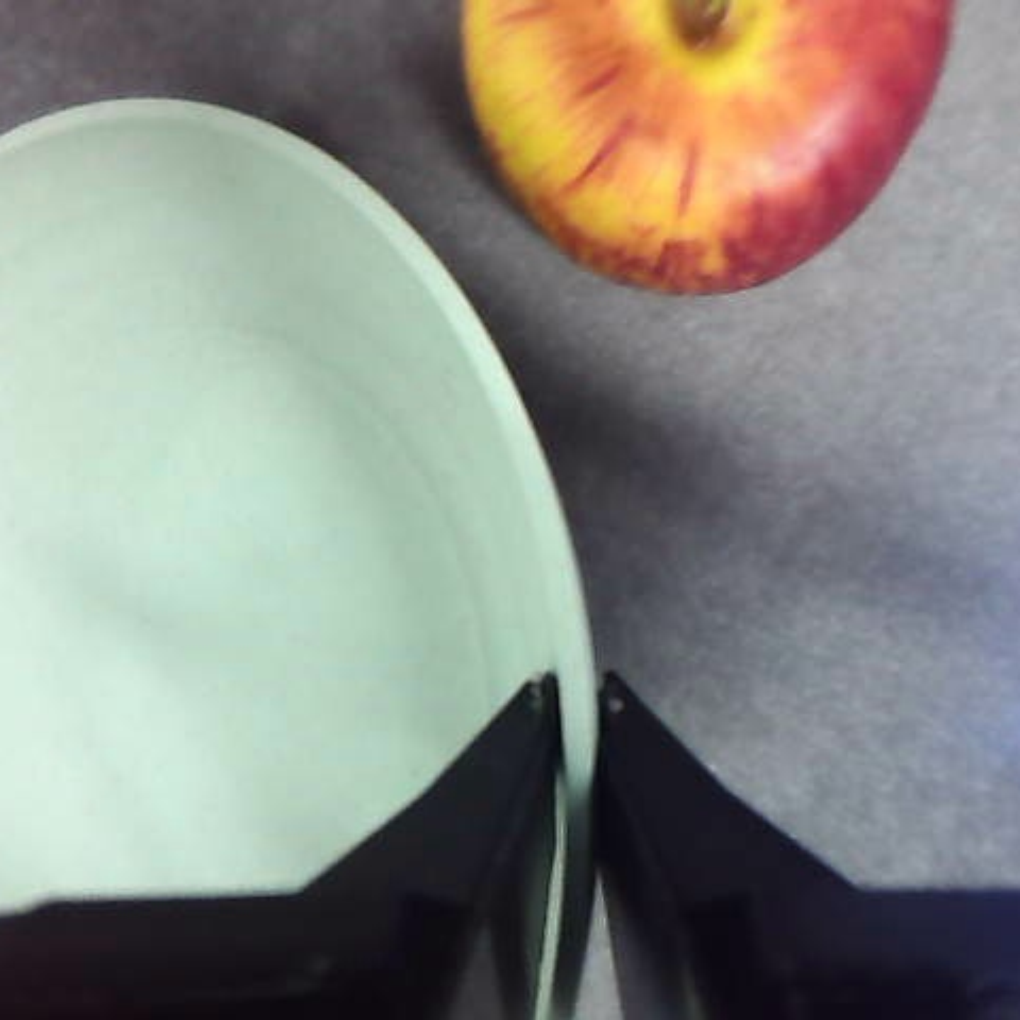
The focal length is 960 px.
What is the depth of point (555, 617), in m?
0.12
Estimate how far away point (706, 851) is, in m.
0.09
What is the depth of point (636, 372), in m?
0.19
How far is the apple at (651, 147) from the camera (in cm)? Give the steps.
Physical size ≈ 6.6 cm
Endpoints: (487, 147), (906, 147)
Apparent size = 906 − 487 = 419 px
Distance from the camera = focal length × physical size / apparent size = 960 × 6.6 / 419 = 15.1 cm
